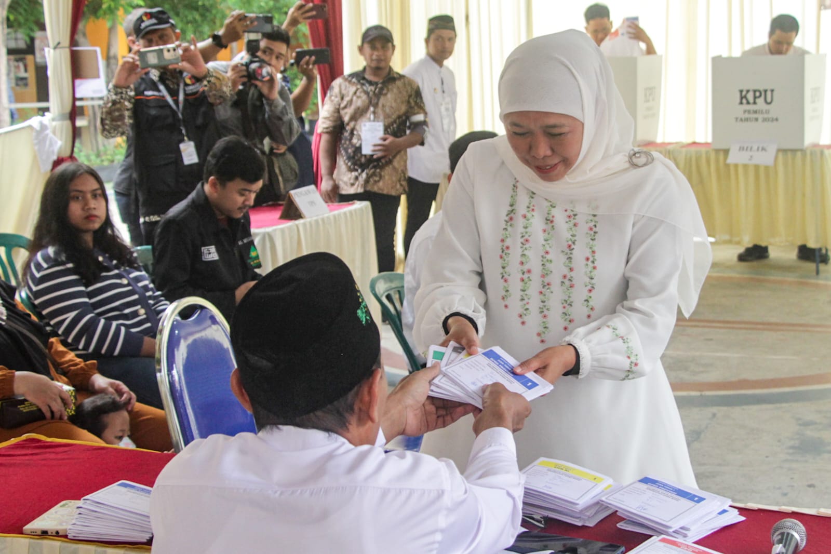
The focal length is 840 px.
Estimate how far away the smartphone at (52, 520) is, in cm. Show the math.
Opposite edges: (28, 535), (80, 500)
Actual size parallel to the image plane ≈ 11.4 cm
Size in the image = √((80 - 28)² + (535 - 500)²) = 63 px
Distance = focal length · actual size / size in the image = 840 · 11.4 / 63 = 152.0 cm
